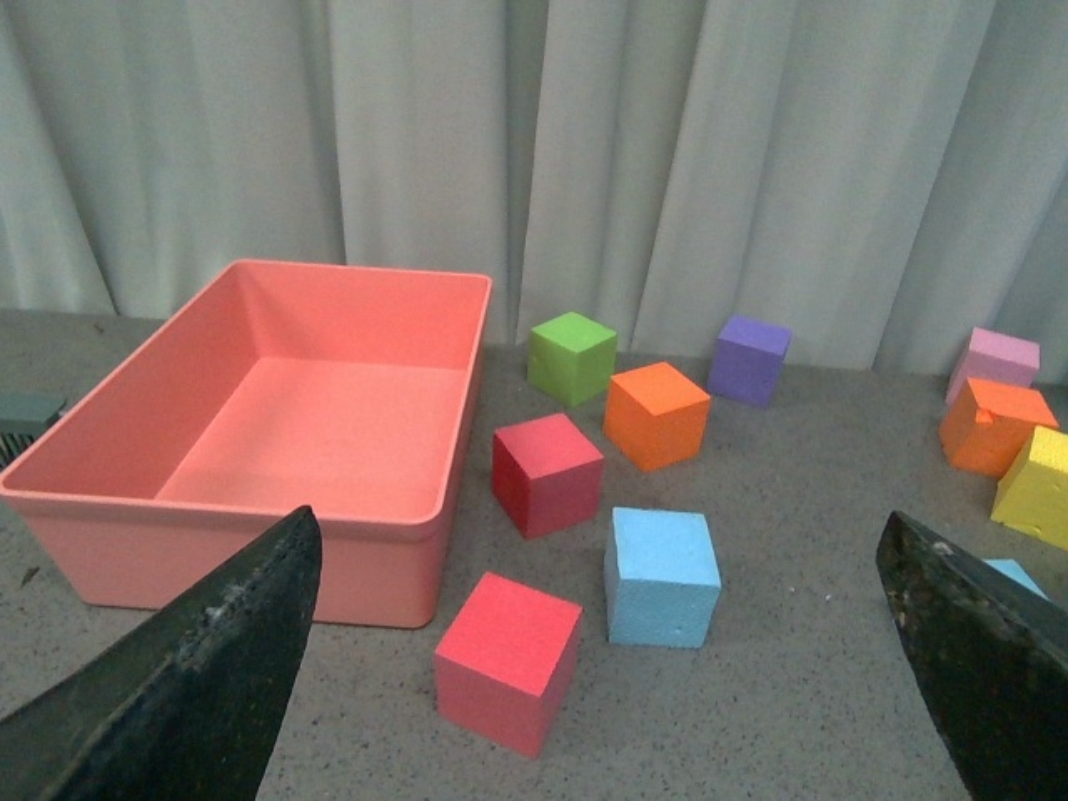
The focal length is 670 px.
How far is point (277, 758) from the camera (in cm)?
34.3
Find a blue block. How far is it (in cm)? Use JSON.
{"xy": [661, 571], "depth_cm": 38.6}
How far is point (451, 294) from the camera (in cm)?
63.0
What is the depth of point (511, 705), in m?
0.330
